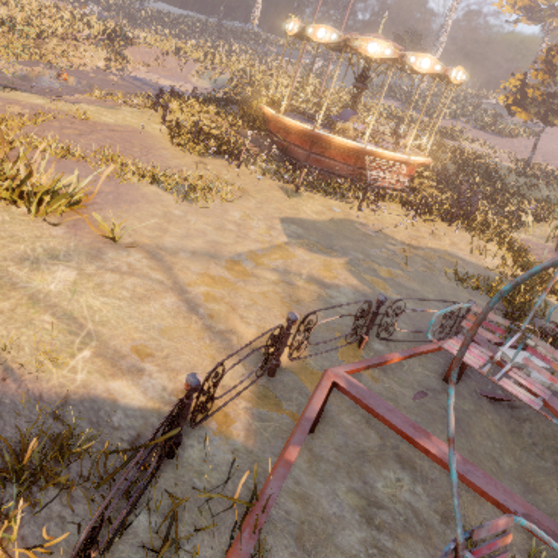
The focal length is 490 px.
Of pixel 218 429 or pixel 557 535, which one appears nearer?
pixel 557 535

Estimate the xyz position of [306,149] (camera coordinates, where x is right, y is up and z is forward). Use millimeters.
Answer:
(1071, 5283, 19269)

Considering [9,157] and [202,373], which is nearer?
[202,373]

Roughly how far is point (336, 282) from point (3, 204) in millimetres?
6442

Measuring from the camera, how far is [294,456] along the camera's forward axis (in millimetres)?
4417

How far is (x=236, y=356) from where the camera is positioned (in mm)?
6892

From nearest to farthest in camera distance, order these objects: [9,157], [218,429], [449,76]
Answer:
[218,429] → [9,157] → [449,76]

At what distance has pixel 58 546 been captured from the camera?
3.82m

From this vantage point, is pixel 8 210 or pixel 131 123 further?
pixel 131 123

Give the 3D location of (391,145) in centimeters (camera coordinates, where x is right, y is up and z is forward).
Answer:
(513, 627, 2238)

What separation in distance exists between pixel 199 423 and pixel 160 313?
6.85 feet

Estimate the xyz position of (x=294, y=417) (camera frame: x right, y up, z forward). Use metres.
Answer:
(0.14, -1.61, 6.28)

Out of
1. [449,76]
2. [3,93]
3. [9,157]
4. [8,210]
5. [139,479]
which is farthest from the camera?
[449,76]

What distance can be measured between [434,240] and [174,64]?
27.4 m

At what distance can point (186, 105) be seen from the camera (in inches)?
722

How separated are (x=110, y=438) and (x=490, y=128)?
42308 mm

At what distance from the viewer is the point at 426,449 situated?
5145 mm

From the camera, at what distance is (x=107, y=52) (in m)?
29.5

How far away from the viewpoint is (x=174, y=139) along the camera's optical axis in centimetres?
1559

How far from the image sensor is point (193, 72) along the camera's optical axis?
3437 centimetres

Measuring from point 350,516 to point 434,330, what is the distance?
199 inches

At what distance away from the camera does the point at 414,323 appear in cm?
964

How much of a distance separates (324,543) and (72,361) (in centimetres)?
314
